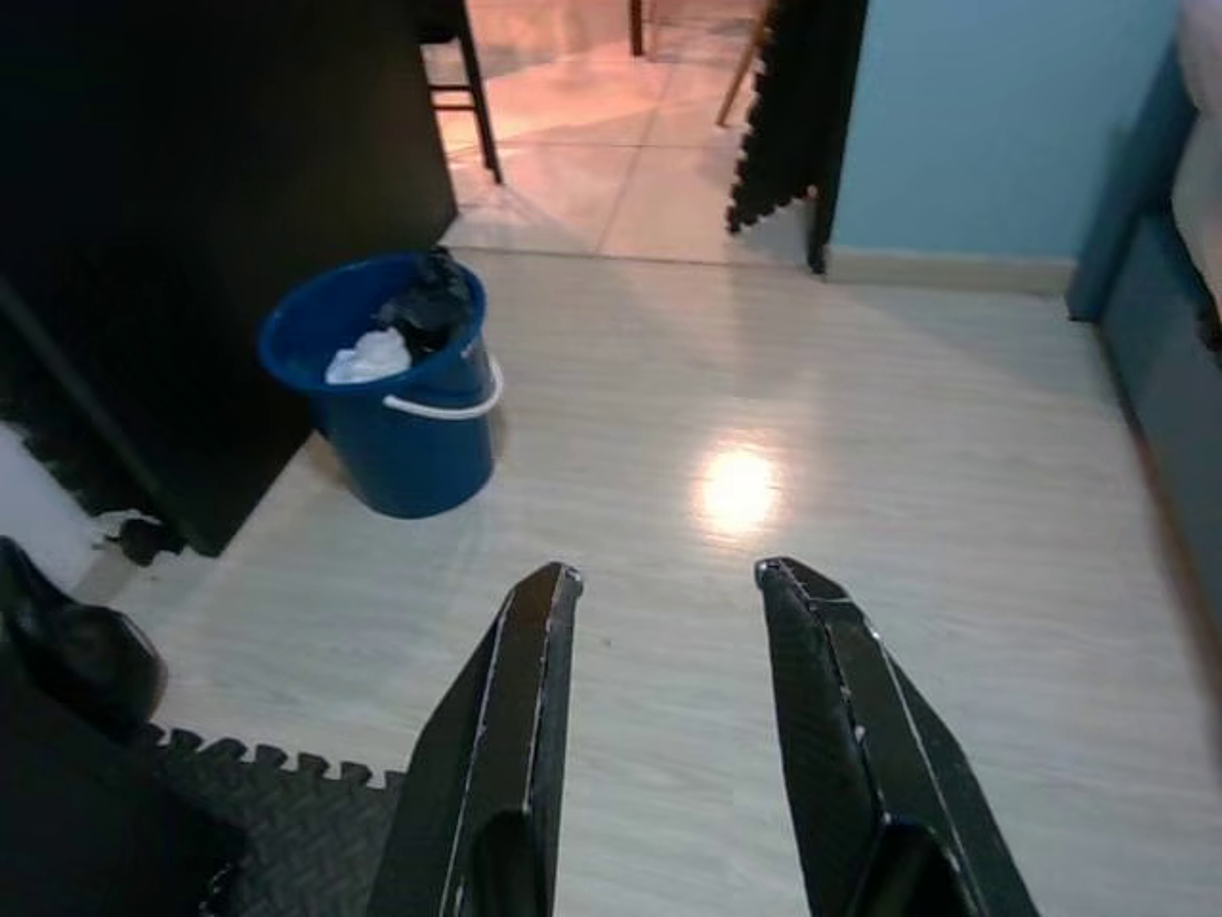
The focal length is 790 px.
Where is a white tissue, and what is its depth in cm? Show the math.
Position in the image: (379, 354)
Opposite edges: (326, 369), (405, 346)
Apparent span = √((405 - 326)² + (369 - 346)²) = 82 px
Actual span ≈ 11.5 cm
Depth = focal length × actual span / apparent span = 790 × 11.5 / 82 = 110.8 cm
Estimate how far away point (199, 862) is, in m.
0.76
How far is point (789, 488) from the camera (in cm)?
111.1
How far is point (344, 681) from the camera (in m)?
0.94
